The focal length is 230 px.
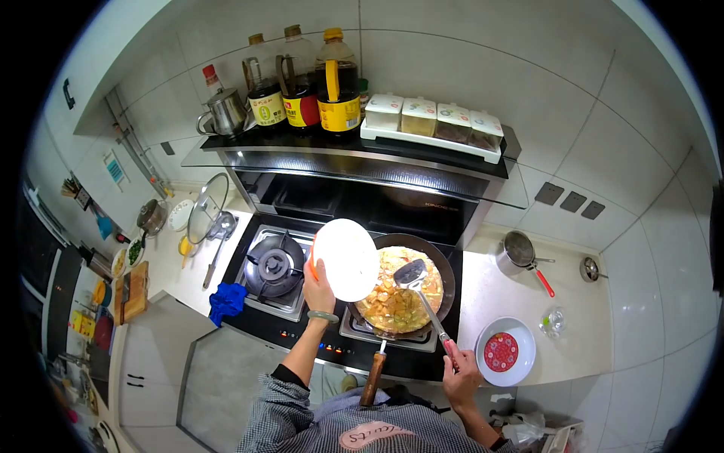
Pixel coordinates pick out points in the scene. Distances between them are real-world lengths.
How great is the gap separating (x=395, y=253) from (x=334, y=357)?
38.4 centimetres

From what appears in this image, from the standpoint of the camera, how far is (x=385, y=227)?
92.6 cm

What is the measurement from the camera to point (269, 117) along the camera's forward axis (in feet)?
1.519

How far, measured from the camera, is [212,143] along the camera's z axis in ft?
1.803

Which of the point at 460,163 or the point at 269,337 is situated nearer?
the point at 460,163

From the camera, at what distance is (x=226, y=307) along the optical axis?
27.08 inches

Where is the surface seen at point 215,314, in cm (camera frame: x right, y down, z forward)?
(-58.7, 27.9, 67.7)

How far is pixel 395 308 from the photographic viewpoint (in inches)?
25.30

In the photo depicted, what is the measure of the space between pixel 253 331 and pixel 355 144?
2.248 ft

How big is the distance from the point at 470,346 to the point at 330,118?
0.763 metres

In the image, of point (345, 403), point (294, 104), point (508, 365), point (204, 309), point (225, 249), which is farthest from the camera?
point (225, 249)

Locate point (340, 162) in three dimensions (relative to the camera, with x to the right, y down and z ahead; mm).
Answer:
(-88, -198, 575)

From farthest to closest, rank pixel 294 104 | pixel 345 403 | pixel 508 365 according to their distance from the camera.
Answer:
1. pixel 508 365
2. pixel 345 403
3. pixel 294 104

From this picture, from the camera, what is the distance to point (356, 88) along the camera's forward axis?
39.9 cm

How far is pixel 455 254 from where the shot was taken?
0.832 m

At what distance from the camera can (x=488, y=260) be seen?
2.656 feet

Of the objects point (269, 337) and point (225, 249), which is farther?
point (225, 249)

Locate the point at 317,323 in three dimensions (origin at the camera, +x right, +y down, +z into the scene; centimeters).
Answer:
(-11.2, 16.6, 42.6)

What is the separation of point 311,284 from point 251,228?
0.631 meters

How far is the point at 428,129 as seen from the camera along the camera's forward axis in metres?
0.429

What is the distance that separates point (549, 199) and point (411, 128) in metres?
0.550

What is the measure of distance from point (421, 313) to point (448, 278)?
13.3cm

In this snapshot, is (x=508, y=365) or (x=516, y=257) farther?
(x=516, y=257)
